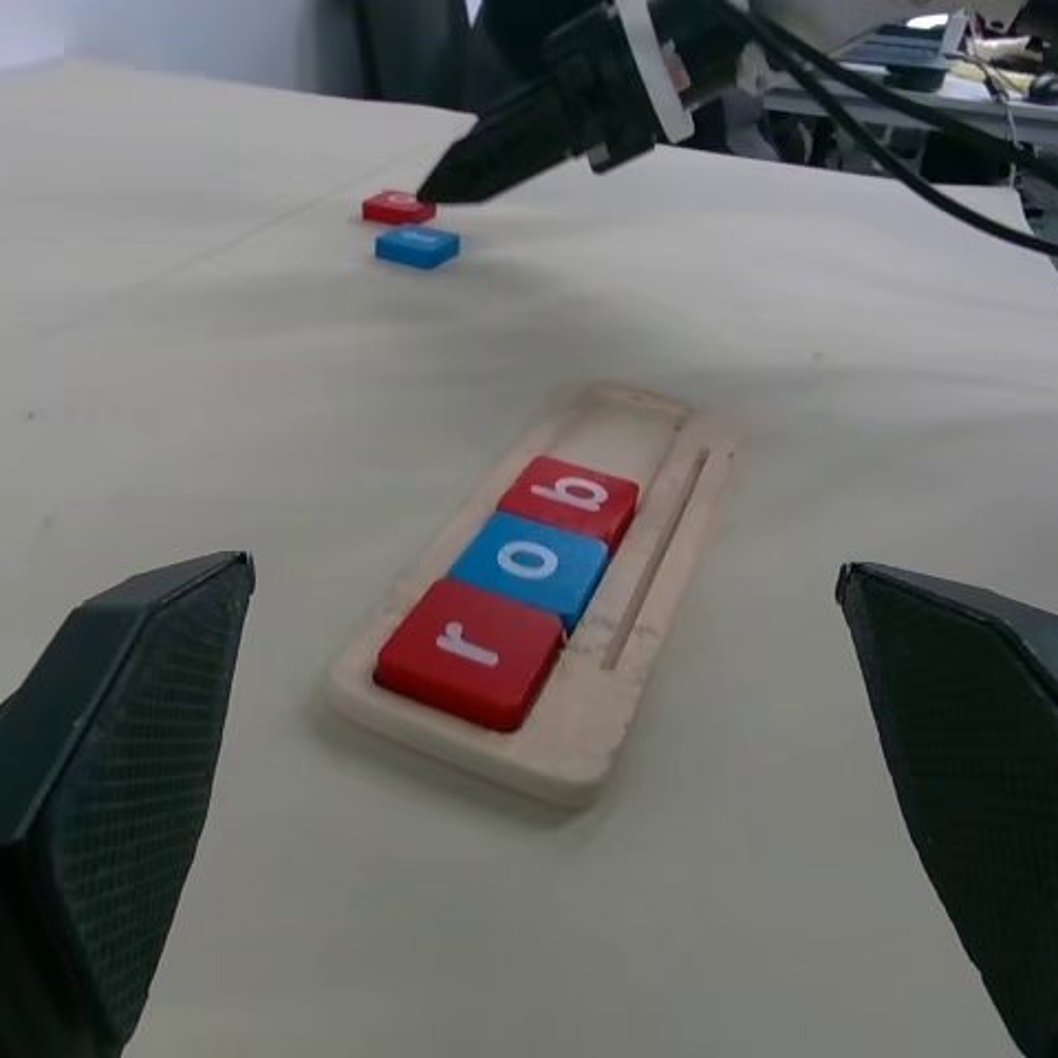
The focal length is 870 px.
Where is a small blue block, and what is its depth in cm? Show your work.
Pixel: (422, 247)
Edges: (377, 240), (458, 253)
Apparent span = √((458 − 377)² + (253 − 240)²) = 82 px
Physical span ≈ 3.8 cm
Depth = focal length × physical span / apparent span = 870 × 3.8 / 82 = 40.3 cm
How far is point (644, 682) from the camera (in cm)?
19.1
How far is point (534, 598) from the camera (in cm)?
19.7
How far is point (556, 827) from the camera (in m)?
0.16
